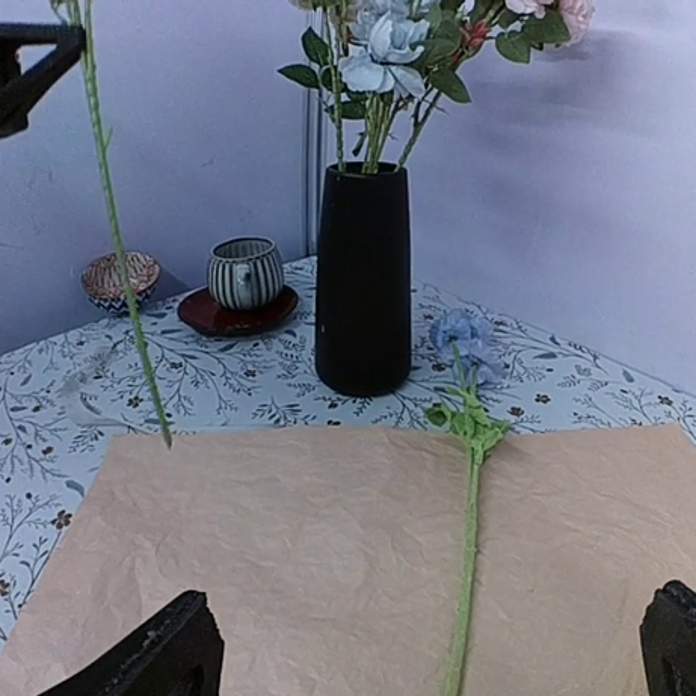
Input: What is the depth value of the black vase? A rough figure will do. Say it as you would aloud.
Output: four hundred forty-eight millimetres
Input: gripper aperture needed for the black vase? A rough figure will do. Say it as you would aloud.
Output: eighty-four millimetres
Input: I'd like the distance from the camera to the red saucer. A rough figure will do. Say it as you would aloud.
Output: six hundred seven millimetres
